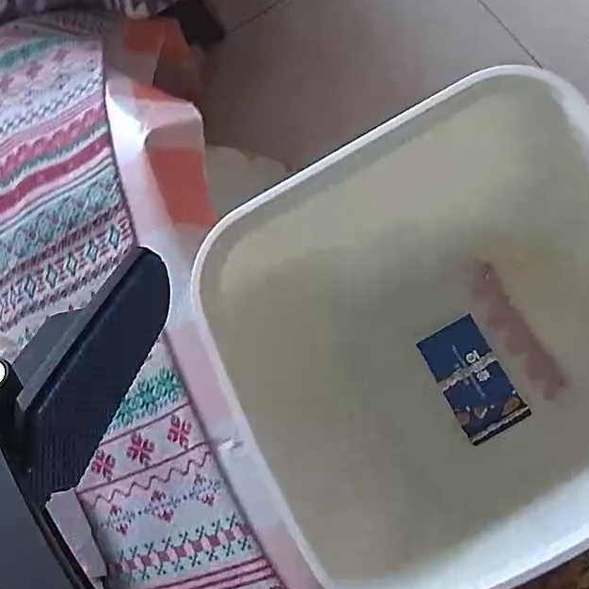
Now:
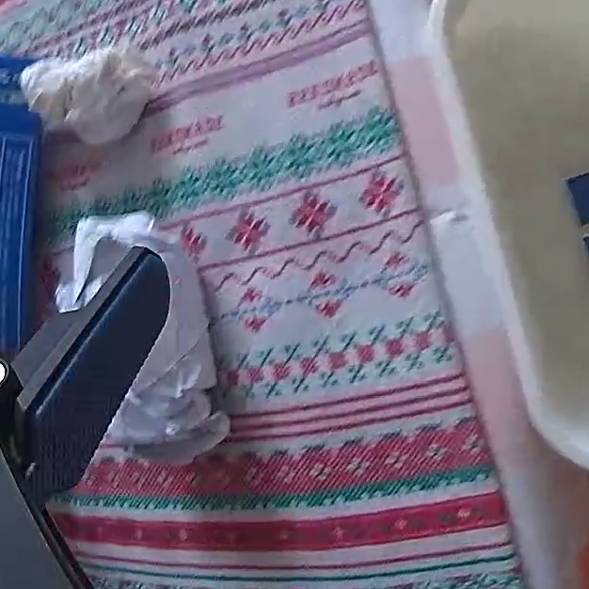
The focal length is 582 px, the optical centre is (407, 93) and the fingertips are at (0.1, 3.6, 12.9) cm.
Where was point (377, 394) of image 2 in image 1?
[211, 574]
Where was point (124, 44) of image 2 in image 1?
out of view
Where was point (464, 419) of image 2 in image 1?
[272, 588]
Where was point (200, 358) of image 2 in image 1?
[88, 557]
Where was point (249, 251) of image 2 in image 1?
[107, 478]
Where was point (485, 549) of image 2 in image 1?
out of view
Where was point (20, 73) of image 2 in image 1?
out of view
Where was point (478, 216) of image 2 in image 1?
[248, 442]
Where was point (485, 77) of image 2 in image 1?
[271, 308]
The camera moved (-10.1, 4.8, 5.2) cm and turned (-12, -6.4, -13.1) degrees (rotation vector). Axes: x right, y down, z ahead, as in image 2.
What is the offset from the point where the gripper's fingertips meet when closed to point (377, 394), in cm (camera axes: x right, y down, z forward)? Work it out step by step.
Match in image 1: (211, 574)
Lens distortion: too large to triangulate
Depth by eye ~ 18.9 cm
Right of the camera ~ -1.1 cm
Down from the camera ~ 10.8 cm
From the fingertips = (right, down, depth) - fingertips = (-1.1, 10.8, 18.9) - (0.1, 3.6, 12.9) = (-1.2, 7.2, 6.0) cm
Between the fingers? no
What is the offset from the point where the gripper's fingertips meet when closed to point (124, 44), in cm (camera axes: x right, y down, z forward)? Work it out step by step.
Match in image 1: out of view, so can't triangulate
Depth by eye ~ 24.4 cm
Right of the camera ~ -13.0 cm
Down from the camera ~ -2.2 cm
From the fingertips = (right, down, depth) - fingertips = (-13.0, -2.2, 24.4) - (0.1, 3.6, 12.9) = (-13.1, -5.8, 11.5) cm
Between the fingers? no
